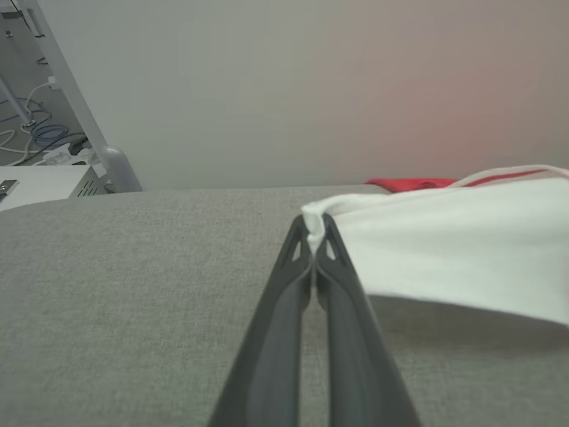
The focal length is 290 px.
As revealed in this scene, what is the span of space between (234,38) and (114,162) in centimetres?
31.4

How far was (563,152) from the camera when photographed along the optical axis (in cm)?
44.0

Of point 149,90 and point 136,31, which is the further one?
point 149,90

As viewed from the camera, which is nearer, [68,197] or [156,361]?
[156,361]

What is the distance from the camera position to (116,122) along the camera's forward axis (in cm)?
46.4

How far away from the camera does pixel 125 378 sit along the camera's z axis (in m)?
0.152

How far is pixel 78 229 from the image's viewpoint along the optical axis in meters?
0.238

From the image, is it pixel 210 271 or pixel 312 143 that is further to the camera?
pixel 312 143

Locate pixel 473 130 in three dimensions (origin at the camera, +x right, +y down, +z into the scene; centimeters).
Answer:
(29.5, -12.9, 42.7)

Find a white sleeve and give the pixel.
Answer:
(480, 261)

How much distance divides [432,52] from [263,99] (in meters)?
0.234

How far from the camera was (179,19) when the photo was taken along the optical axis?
0.348 m

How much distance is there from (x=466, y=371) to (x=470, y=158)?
42.0cm

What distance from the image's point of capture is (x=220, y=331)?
16.8 cm

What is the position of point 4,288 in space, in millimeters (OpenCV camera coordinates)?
(-186, 50, 196)

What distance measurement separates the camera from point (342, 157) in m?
0.477

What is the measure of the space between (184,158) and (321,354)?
0.429 m

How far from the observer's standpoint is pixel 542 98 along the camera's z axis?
380 millimetres
